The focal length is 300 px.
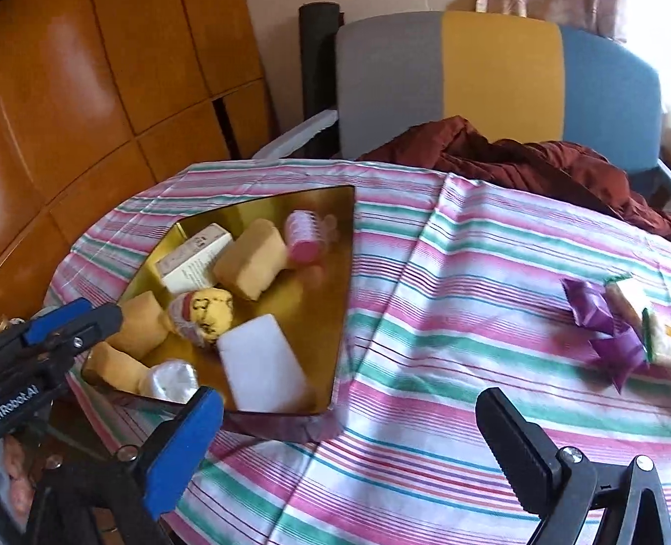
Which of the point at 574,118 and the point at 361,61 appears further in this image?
the point at 361,61

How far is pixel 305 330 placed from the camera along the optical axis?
0.275 m

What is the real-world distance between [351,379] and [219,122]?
123.7 cm

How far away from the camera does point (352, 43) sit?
829 millimetres

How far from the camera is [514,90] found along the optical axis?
657 millimetres

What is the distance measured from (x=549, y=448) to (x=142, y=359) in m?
0.361

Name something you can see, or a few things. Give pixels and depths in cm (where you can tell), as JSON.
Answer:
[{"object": "dark red cloth", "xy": [524, 161], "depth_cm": 46.0}, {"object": "purple ribbon", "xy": [620, 353]}, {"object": "snack packet", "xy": [657, 334]}, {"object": "gold tin tray", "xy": [343, 299]}]

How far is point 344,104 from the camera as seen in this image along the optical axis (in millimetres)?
955

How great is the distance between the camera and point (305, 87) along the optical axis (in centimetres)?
104.4

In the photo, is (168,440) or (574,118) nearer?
(168,440)

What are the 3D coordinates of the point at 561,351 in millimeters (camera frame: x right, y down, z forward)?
(195, 64, 203)

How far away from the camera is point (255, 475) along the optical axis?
0.582 feet

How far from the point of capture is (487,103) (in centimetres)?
72.3

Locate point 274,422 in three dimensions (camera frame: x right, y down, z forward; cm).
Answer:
(-3.8, 9.2, 16.9)

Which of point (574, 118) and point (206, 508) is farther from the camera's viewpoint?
point (574, 118)

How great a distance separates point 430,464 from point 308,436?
0.280ft

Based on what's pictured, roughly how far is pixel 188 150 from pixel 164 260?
0.895m

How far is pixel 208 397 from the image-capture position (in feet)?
0.315
